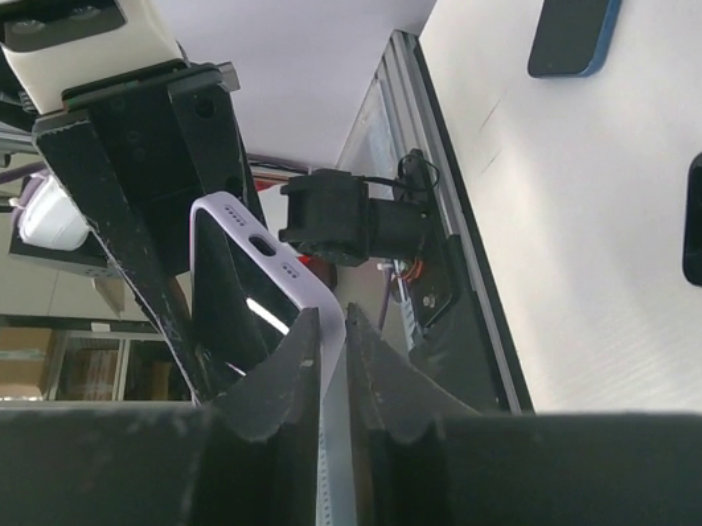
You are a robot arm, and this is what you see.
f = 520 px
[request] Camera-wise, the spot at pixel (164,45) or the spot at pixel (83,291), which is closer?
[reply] The spot at pixel (164,45)
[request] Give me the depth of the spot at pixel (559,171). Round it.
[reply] About 14 inches
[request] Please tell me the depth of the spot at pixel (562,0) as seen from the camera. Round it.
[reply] About 14 inches
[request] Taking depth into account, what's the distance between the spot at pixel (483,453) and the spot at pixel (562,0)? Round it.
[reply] About 16 inches
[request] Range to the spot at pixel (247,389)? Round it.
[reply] About 3 inches
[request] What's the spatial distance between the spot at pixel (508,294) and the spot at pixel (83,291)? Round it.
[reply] About 101 inches
